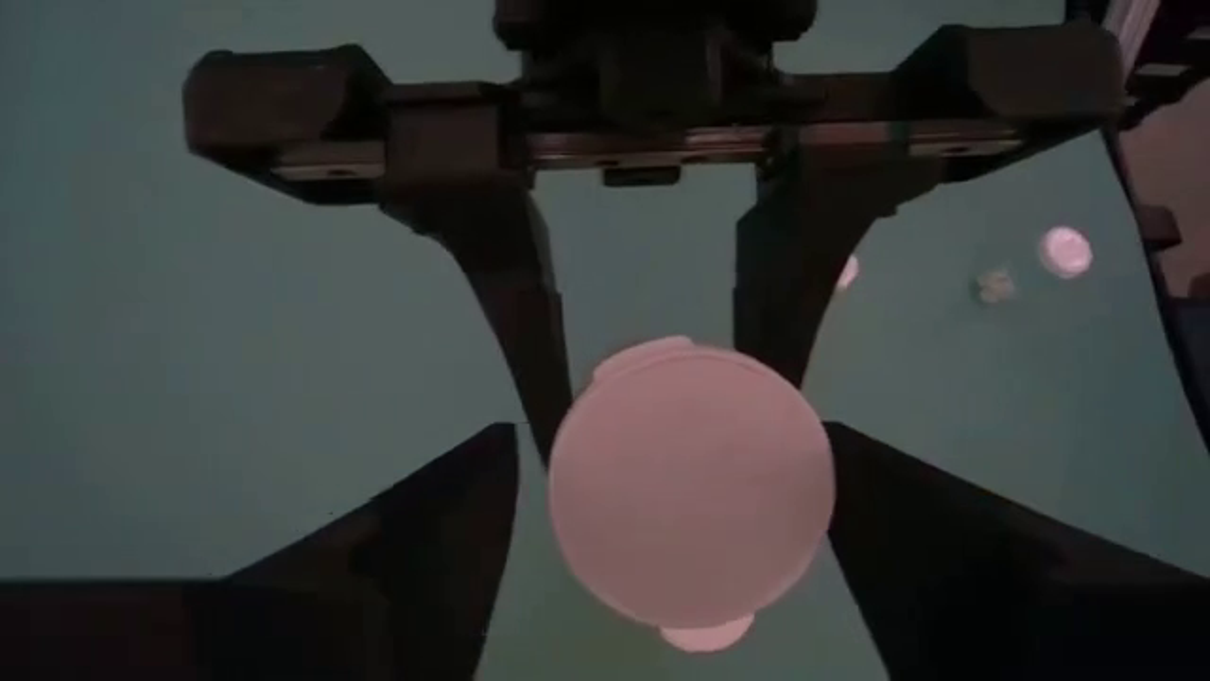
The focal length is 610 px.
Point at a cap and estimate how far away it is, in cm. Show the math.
Location: (691, 502)
Edges: (614, 609), (764, 366)
Apparent size = √((764 − 614)² + (609 − 366)²) = 286 px
Actual size ≈ 4.8 cm
Depth = focal length × actual size ÷ apparent size = 610 × 4.8 ÷ 286 = 10.2 cm
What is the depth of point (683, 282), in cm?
34.5
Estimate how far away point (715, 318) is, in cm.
34.2
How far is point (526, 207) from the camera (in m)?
0.121
